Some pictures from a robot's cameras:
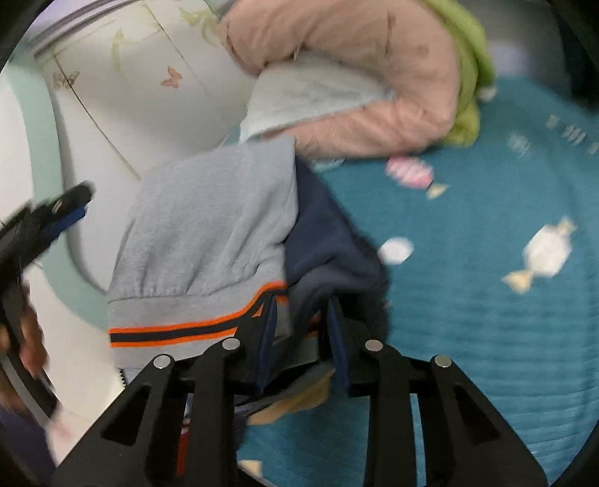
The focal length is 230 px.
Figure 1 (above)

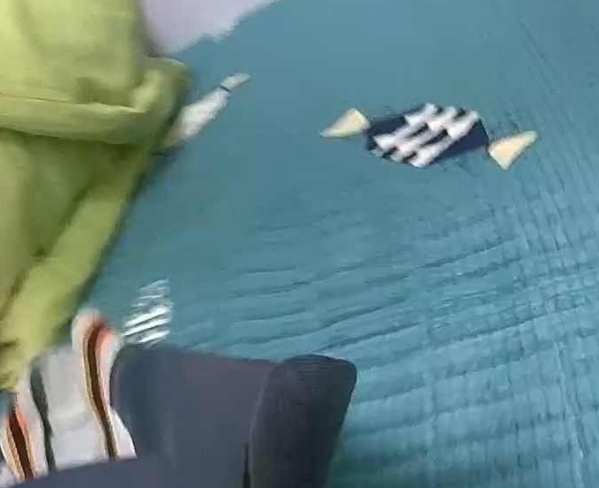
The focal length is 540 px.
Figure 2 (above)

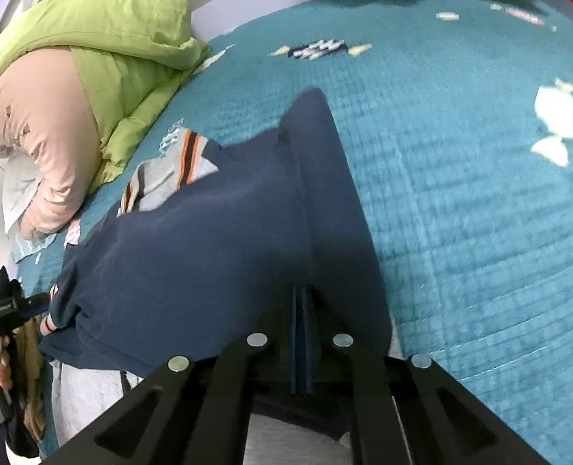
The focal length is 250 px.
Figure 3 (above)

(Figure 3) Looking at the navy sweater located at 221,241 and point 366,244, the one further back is the navy sweater located at 221,241.
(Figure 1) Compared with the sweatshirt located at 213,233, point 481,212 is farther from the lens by 0.04 m.
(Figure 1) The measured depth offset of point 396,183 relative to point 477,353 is 0.20 m.
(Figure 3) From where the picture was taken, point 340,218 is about 0.14 m away.
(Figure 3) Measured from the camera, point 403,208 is 0.16 m away.
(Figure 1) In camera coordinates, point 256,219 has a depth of 0.23 m.
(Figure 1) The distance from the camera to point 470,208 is 0.27 m.
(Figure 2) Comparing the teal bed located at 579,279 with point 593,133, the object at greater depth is point 593,133.
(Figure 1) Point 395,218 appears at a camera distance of 0.33 m.
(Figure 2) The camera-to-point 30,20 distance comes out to 0.46 m.
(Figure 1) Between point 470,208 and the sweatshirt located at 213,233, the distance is 0.35 m.
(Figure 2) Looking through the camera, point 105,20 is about 0.51 m away.
